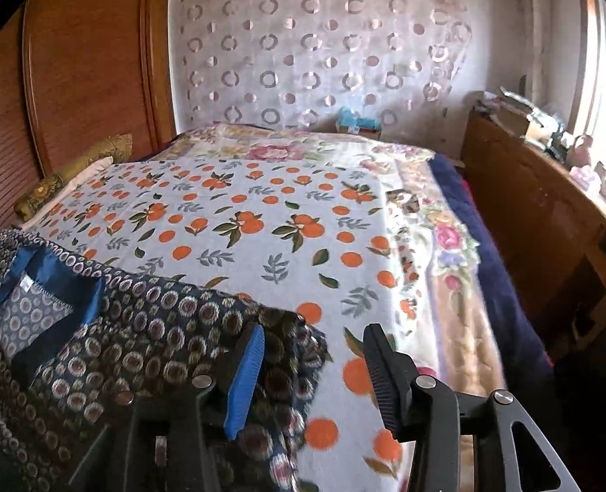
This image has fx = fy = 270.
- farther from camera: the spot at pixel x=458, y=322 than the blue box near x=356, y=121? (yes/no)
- No
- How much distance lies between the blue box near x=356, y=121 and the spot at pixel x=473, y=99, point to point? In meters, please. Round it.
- Around 1.0 m
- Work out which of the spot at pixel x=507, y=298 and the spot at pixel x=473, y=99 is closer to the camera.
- The spot at pixel x=507, y=298
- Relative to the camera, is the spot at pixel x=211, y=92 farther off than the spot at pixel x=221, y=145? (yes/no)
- Yes
